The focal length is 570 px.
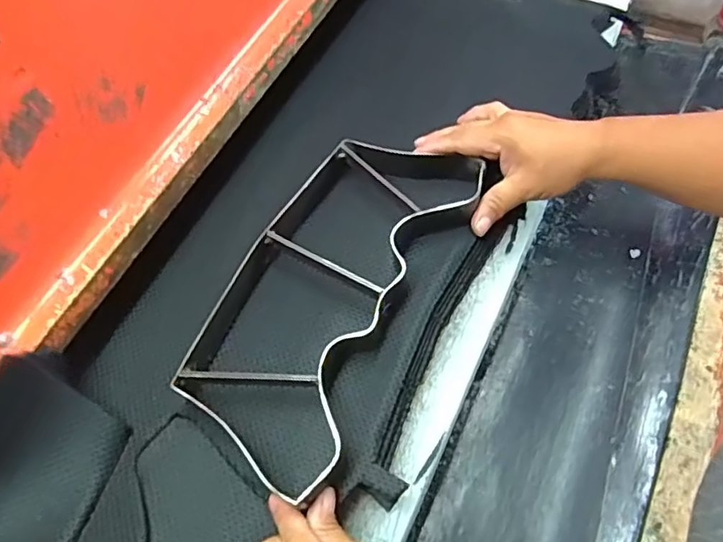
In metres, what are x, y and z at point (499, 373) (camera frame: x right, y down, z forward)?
(0.115, 0.085, 0.463)

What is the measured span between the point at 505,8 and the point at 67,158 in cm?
48.4

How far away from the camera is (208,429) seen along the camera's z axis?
0.408m

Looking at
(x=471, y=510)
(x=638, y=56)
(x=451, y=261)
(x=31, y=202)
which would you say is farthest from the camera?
(x=638, y=56)

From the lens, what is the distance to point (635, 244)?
1.645ft

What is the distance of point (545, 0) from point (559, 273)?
0.320 meters

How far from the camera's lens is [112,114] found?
16.08 inches

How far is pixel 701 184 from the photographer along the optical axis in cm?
41.5

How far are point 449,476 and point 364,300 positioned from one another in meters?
0.150

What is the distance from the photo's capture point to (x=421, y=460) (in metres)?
0.407

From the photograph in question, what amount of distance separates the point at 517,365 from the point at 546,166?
163mm

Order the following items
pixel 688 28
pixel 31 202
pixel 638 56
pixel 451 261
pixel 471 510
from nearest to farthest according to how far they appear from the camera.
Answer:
pixel 31 202 → pixel 471 510 → pixel 451 261 → pixel 638 56 → pixel 688 28

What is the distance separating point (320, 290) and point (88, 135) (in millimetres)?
196

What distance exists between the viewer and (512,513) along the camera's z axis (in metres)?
0.411

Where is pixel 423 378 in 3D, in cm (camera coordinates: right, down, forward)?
(4.8, 8.3, 43.7)

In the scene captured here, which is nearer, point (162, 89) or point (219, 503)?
point (219, 503)

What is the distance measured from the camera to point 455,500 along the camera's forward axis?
42.3 centimetres

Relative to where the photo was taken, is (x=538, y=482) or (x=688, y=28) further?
(x=688, y=28)

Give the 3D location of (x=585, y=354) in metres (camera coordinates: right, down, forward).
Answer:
(0.186, 0.069, 0.460)

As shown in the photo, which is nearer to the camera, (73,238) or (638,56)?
(73,238)

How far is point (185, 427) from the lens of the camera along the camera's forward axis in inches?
16.16

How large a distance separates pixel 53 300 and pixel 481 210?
1.054ft

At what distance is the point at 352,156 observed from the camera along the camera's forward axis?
48.5 cm
